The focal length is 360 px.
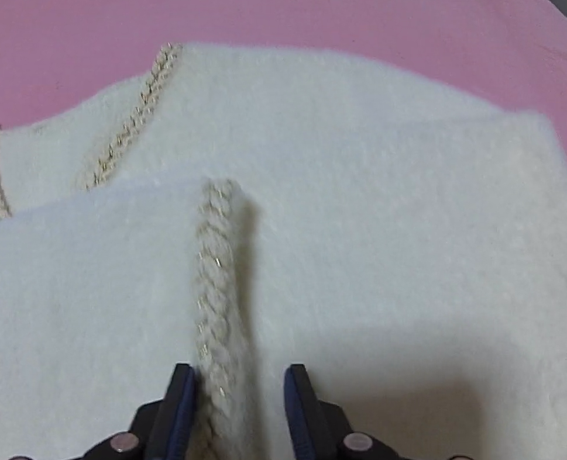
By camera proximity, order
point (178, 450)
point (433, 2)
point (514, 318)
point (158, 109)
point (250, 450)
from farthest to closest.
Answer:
point (433, 2) → point (158, 109) → point (514, 318) → point (250, 450) → point (178, 450)

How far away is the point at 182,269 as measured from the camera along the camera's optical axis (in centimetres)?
13.8

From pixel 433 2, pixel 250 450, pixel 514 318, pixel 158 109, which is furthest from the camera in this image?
pixel 433 2

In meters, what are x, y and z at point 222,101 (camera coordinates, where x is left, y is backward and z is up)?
(0.034, -0.202, 0.077)

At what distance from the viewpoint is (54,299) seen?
0.138 meters

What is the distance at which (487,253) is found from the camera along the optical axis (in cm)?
14.6

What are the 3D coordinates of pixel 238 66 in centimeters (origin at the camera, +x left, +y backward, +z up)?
(2.6, -21.4, 10.6)

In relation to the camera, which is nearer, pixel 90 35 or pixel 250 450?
pixel 250 450

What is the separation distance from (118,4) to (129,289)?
0.361 meters

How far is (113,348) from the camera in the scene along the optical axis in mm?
128

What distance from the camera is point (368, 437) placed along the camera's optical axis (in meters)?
0.078

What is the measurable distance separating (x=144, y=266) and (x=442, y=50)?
262 millimetres

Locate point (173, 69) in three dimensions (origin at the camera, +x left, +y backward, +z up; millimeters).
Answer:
(69, -217, 109)

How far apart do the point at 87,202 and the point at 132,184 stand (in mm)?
29

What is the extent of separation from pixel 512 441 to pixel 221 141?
0.203 m

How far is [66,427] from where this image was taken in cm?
11.2

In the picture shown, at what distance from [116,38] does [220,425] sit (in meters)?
0.331

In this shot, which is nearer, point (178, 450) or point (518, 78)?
point (178, 450)

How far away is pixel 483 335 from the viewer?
13.0 centimetres

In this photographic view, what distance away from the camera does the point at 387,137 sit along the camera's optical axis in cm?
18.0

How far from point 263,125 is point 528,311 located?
16.2cm

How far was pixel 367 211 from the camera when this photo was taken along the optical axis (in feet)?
0.523
